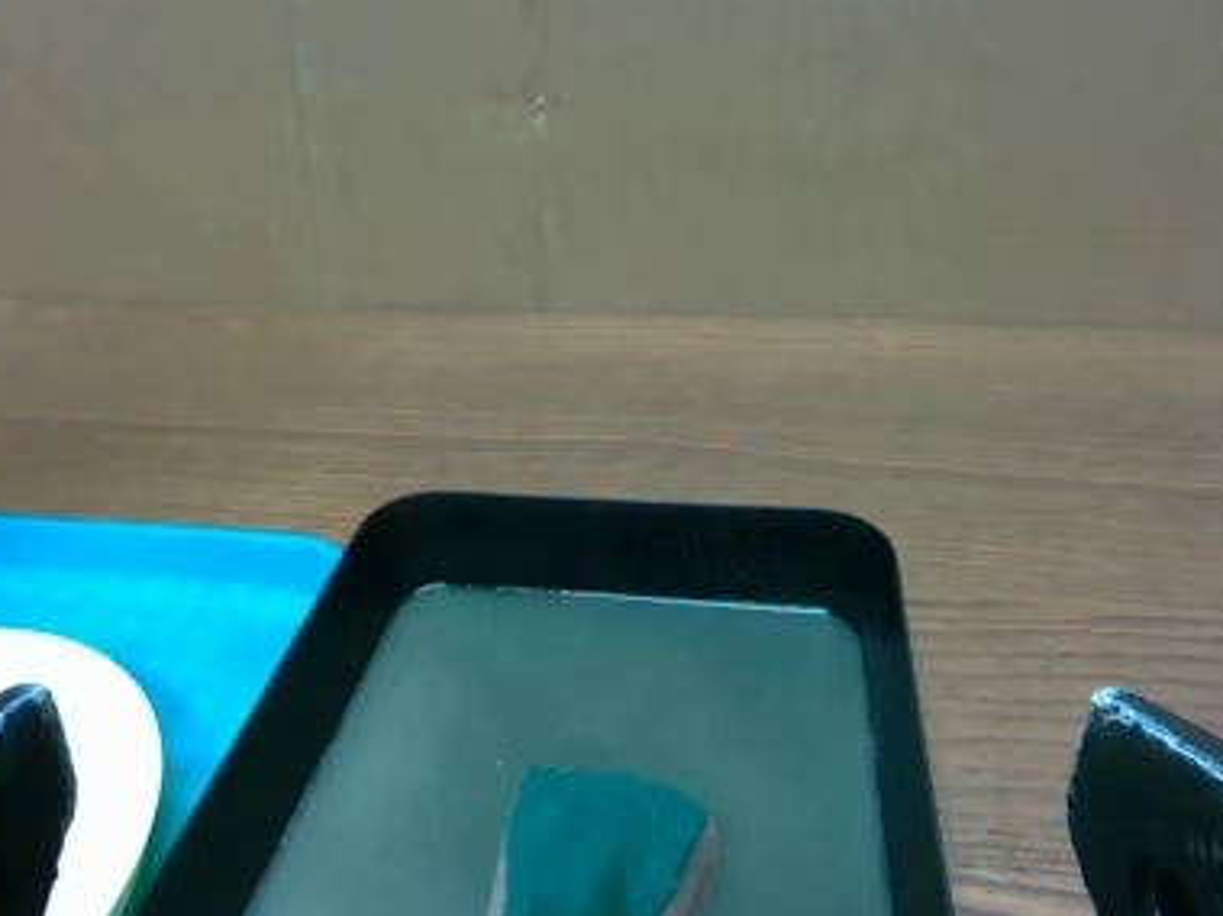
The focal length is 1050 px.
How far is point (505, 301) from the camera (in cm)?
65.7
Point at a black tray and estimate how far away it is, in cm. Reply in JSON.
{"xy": [440, 540], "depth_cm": 39.3}
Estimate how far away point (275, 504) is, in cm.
47.2
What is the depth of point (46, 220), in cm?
70.1
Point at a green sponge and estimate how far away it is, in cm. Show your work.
Position in the image: (608, 866)
Edge pixels: (501, 856), (714, 856)
Span in pixels = 714 - 501 = 213 px
Actual span ≈ 5.4 cm
Distance = focal length × actual span / span in pixels = 1050 × 5.4 / 213 = 26.6 cm
